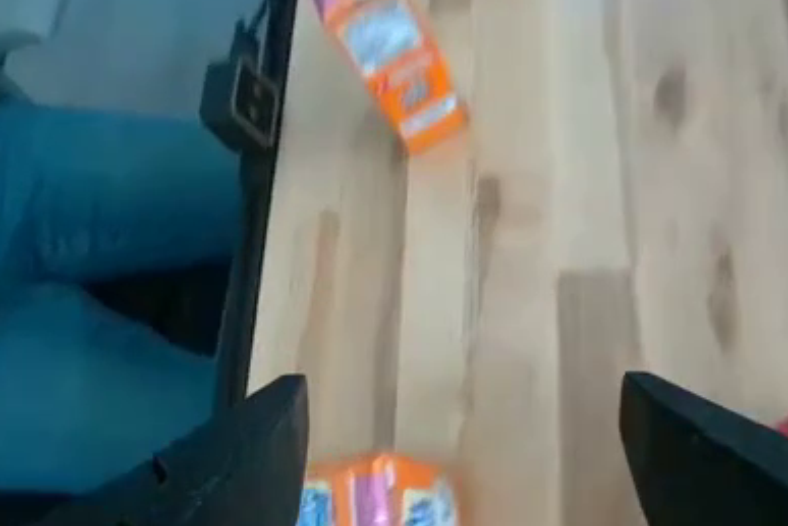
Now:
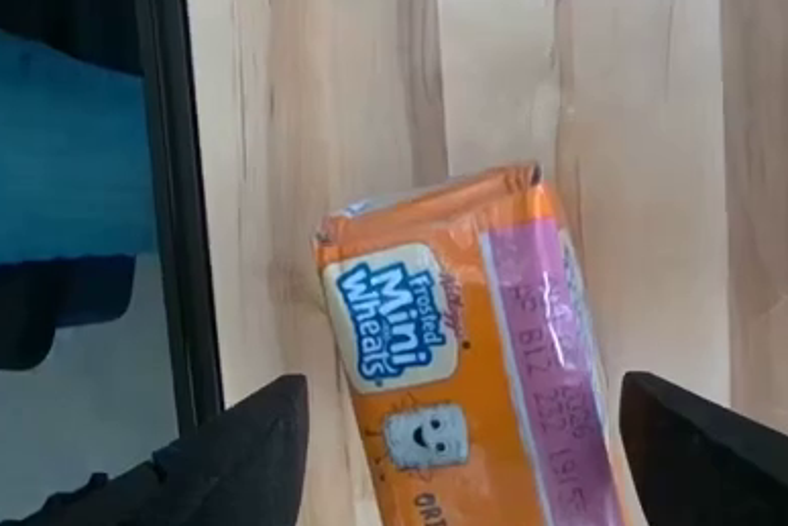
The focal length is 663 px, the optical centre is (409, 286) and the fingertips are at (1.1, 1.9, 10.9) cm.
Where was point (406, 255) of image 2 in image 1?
[319, 484]
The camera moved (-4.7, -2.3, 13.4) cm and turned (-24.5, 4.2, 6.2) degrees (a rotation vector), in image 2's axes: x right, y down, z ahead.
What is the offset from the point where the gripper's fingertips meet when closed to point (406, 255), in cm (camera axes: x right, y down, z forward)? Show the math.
Match in image 1: (319, 484)
Lens distortion: small
Without the rotation = (319, 484) rotated by (24.5, -4.2, -6.2) degrees = (279, 206)
Disparity in x = 279 − 406 = -127 px
Pixels from centre = 279 − 409 = -130 px
Depth = (focal length × move right − pixels from centre × move ahead) ÷ disparity = (663 × (-4.7) − (-130) × 13.4) ÷ (-127) = (-3116.1 − (-1742)) ÷ (-127) = -1374.1 ÷ (-127) = 10.8 cm
Right of the camera = (x − centre x) × depth ÷ focal length = (406 − 409) × 10.8 ÷ 663 = 0.0 cm
Down from the camera = (y − centre y) × depth ÷ focal length = (255 − 286) × 10.8 ÷ 663 = -0.5 cm
From the fingertips = (right, down, depth) − fingertips = (0.0, -0.5, 10.8) − (1.1, 1.9, 10.9) = (-1.1, -2.4, -0.1) cm
Between the fingers? no
